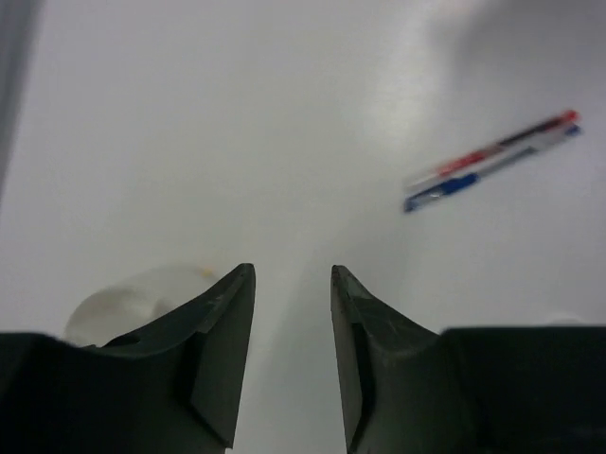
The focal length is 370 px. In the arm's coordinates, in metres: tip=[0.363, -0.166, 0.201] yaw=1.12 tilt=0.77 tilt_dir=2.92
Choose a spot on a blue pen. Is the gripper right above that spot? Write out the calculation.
Blue pen: pixel (451, 186)
Where the gripper would land: (347, 220)
Gap right in the picture ≈ 0.089 m
Gap up in the picture ≈ 0.031 m
Picture right, in the arm's axes = (cos(yaw), sin(yaw)) = (cos(1.12), sin(1.12)) = (0.436, 0.900)
Picture up, in the arm's axes = (-sin(yaw), cos(yaw)) = (-0.900, 0.436)
Move = gap right × picture right + gap up × picture up = 0.089 × (0.436, 0.900) + 0.031 × (-0.900, 0.436) = (0.011, 0.094) m
Target = tip + move = (0.363, -0.166) + (0.011, 0.094) = (0.374, -0.072) m
Length of the move = √(0.011² + 0.094²) = 0.095 m
Lined up (within 0.02 m)? 0.095 ≥ 0.02, so no
